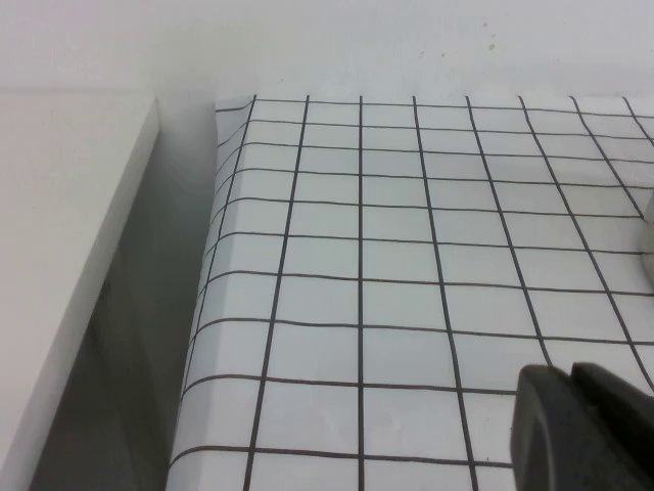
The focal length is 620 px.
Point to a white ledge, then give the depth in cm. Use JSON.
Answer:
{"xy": [61, 257], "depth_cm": 39.8}

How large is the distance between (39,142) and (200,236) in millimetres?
219

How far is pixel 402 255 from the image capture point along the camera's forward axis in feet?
1.348

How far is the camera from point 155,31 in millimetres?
558

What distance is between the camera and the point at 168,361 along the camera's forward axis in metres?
0.816

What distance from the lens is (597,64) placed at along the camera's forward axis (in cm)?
59.6

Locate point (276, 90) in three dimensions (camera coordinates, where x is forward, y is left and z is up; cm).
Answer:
(59.9, 4.6, 15.8)

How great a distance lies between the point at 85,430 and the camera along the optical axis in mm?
756

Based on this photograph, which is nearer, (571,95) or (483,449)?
(483,449)

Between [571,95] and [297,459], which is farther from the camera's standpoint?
[571,95]

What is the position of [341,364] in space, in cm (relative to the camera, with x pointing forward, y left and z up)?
(33.4, -1.0, -6.0)

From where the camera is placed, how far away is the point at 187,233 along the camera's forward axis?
69.3 cm

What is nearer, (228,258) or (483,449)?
(483,449)

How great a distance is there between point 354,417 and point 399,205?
19.6cm

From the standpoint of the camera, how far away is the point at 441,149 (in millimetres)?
526

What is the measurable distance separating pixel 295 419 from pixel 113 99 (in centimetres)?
40.2

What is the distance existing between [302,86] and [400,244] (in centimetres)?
24.7

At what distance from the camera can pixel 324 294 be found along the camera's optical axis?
14.89 inches
